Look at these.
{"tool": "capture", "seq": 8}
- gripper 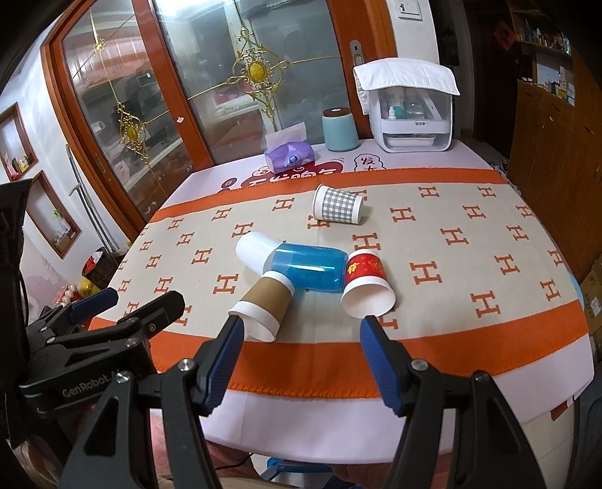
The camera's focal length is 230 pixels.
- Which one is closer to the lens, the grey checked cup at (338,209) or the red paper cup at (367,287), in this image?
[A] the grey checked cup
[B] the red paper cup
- B
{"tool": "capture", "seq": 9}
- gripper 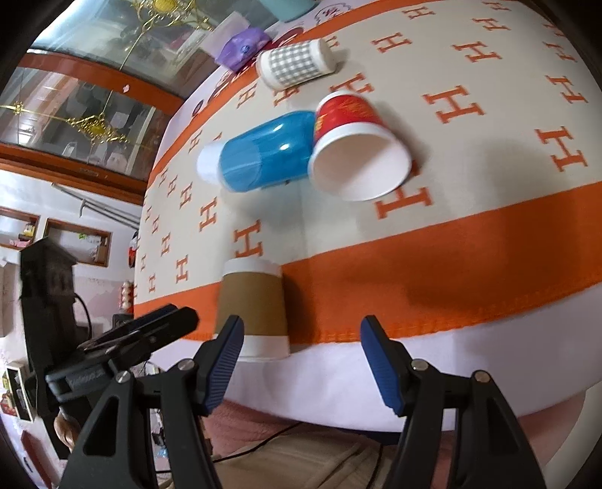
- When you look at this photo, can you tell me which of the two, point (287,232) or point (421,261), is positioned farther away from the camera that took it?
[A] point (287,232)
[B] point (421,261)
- A
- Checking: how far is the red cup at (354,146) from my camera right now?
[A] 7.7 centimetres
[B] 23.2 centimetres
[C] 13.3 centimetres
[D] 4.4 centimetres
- C
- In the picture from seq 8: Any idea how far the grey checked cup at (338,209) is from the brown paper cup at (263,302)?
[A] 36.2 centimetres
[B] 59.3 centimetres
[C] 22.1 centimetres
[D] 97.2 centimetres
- C
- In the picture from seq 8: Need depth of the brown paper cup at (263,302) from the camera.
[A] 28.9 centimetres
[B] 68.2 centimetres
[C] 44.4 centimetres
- A
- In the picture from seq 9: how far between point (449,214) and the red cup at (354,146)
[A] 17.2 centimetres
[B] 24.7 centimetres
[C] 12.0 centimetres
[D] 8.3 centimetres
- D
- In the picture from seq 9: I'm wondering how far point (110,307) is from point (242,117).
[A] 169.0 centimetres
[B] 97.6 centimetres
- A
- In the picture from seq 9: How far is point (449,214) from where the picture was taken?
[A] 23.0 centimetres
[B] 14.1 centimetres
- B
